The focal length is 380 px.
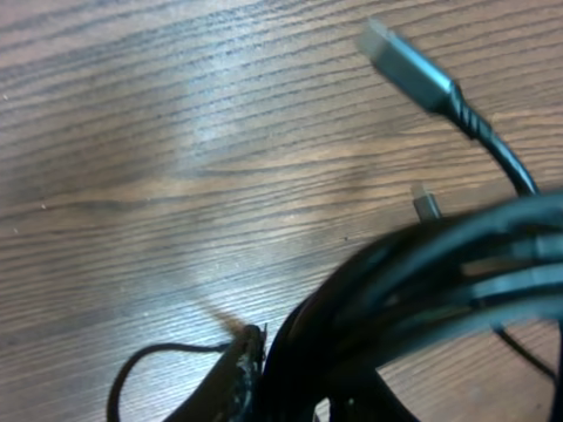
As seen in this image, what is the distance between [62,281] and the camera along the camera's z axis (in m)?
0.23

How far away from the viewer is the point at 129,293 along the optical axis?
242 mm

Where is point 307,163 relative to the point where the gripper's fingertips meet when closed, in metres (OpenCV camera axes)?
(0.013, -0.065, 0.158)

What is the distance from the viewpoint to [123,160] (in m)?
0.22

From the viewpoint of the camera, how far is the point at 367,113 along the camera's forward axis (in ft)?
0.84

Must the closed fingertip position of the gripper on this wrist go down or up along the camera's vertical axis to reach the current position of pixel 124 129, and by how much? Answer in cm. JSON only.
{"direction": "up", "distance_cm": 8.0}

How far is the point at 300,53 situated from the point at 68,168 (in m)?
0.15

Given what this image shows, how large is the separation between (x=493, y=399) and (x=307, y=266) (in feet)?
0.85

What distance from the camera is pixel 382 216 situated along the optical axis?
0.28 meters

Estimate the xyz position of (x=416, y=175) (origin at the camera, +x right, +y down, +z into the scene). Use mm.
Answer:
(101, -27, 279)

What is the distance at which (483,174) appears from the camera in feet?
0.97

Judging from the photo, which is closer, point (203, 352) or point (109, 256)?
point (109, 256)

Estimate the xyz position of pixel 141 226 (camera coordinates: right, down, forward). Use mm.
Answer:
(-84, 10, 234)

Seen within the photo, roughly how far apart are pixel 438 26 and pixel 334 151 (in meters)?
0.11

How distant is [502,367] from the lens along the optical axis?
35.7 centimetres

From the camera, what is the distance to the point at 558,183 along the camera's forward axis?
12.60 inches

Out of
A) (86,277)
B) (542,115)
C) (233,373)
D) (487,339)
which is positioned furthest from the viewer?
(487,339)

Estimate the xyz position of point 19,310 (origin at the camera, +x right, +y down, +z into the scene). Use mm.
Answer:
(-151, 57, 226)

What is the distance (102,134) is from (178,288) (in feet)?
0.34

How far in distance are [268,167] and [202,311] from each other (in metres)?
0.11

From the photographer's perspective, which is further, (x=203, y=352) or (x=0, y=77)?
(x=203, y=352)

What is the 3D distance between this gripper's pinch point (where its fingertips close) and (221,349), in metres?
0.19

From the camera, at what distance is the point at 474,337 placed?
0.34 metres

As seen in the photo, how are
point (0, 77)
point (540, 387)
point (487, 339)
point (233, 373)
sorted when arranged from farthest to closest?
point (540, 387)
point (487, 339)
point (0, 77)
point (233, 373)

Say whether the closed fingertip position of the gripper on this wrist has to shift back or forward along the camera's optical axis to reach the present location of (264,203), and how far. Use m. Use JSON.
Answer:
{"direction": "forward", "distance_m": 0.157}

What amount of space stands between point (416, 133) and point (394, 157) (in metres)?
0.03

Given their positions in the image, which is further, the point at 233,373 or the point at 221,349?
the point at 221,349
